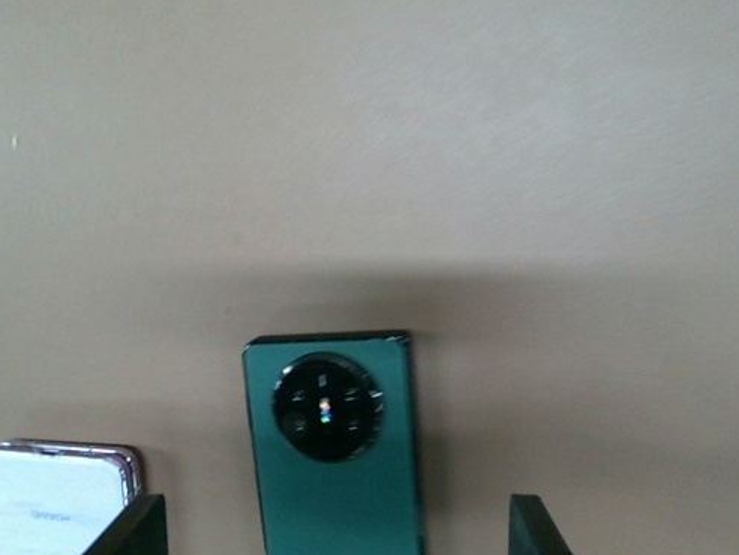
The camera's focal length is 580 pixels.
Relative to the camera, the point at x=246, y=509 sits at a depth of 26.8 centimeters.
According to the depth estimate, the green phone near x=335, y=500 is 24.7 centimeters from the camera.
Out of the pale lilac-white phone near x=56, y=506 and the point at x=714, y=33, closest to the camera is the point at x=714, y=33.
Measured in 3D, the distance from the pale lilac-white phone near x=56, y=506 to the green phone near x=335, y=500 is 12.9 centimeters.
